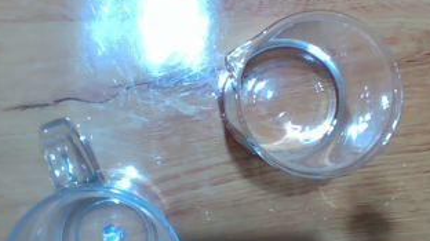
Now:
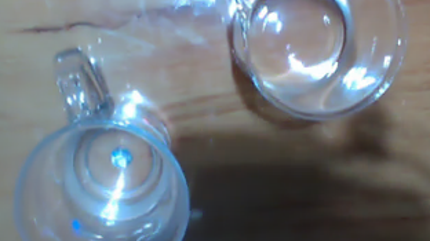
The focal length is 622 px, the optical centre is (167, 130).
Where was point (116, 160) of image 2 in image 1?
[108, 238]
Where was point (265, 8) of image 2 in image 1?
[255, 76]
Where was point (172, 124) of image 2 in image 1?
[166, 198]
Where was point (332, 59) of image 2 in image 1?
[329, 120]
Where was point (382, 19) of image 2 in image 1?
[373, 83]
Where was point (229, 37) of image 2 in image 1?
[220, 105]
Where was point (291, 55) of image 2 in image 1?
[286, 122]
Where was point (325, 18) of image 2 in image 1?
[317, 85]
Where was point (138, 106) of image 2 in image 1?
[130, 180]
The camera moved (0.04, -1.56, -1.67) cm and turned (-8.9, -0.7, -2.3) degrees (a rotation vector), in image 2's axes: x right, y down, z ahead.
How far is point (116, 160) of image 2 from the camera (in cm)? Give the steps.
Same point in image 1: (108, 238)
Lens distortion: small
Without the rotation = (108, 238) rotated by (8.9, 0.7, 2.3) degrees = (114, 138)
Disparity in y = 138 - 160 = -22 px
Pixels from centre = 138 - 130 = 8 px
Depth = (focal length * move down - pixels from centre * move ahead) / disparity = (622 * (-1.56) - 8 * (-1.67)) / (-22) = (-970.32 - (-13.36)) / (-22) = -956.96 / (-22) = 43.5 cm
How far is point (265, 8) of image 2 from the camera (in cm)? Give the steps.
Same point in image 1: (255, 76)
Lens distortion: small
Without the rotation = (255, 76) rotated by (8.9, 0.7, 2.3) degrees = (269, -20)
Disparity in y = -20 - 8 = -28 px
Pixels from centre = -20 - 130 = -150 px
Depth = (focal length * move down - pixels from centre * move ahead) / disparity = (622 * (-1.56) - (-150) * (-1.67)) / (-28) = (-970.32 - 250.5) / (-28) = -1220.82 / (-28) = 43.6 cm
